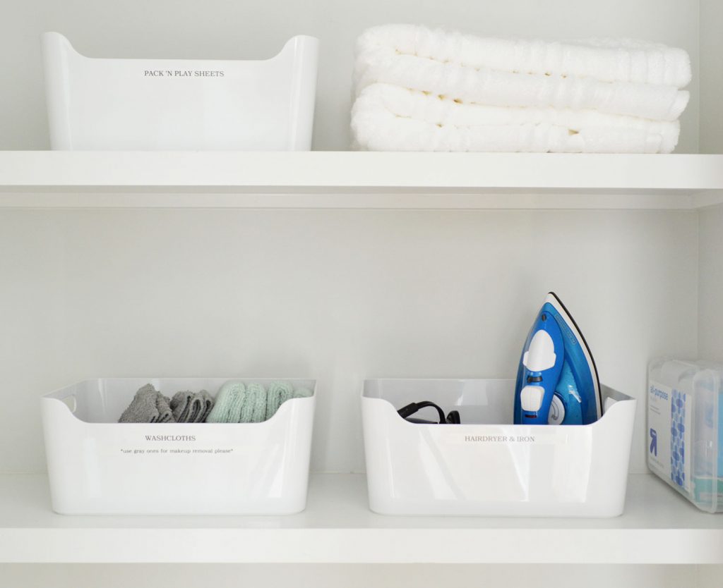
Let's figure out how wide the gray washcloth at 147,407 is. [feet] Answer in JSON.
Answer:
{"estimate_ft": 0.2}
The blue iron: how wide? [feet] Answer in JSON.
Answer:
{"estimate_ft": 0.3}
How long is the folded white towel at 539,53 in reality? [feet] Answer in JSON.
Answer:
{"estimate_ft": 1.3}
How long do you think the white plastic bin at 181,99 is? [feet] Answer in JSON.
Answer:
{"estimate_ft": 1.1}
